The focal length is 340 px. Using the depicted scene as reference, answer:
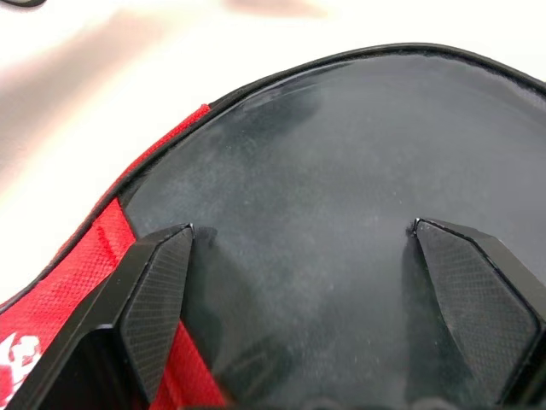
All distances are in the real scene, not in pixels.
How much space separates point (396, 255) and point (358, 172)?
0.03 metres

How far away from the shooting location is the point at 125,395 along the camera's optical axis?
0.208 ft

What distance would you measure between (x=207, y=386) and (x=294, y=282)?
3.5 centimetres

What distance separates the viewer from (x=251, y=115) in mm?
128

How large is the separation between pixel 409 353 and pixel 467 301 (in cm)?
2.3

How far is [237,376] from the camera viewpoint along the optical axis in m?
0.09

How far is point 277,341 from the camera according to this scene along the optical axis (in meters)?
0.09

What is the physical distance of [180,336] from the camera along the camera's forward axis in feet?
0.30

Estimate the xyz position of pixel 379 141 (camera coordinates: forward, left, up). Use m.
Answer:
(0.121, -0.040, 0.023)

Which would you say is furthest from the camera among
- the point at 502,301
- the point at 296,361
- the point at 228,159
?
the point at 228,159

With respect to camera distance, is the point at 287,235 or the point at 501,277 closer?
the point at 501,277

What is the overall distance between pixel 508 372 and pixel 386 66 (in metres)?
0.12

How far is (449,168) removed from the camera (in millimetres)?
116

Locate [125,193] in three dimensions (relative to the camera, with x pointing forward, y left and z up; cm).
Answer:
(11.4, 4.9, 0.4)

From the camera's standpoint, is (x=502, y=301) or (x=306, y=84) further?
(x=306, y=84)

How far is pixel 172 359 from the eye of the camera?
3.43 inches

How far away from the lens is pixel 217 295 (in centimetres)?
9.6

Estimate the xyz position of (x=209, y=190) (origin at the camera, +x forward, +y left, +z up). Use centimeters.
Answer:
(11.3, 2.0, 0.5)

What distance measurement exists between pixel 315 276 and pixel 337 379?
0.090ft

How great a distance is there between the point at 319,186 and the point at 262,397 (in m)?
0.06

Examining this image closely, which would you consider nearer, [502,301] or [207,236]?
[502,301]

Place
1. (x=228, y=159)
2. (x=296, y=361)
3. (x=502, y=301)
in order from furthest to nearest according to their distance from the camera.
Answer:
(x=228, y=159)
(x=296, y=361)
(x=502, y=301)

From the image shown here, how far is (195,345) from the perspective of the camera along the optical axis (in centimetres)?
9.0
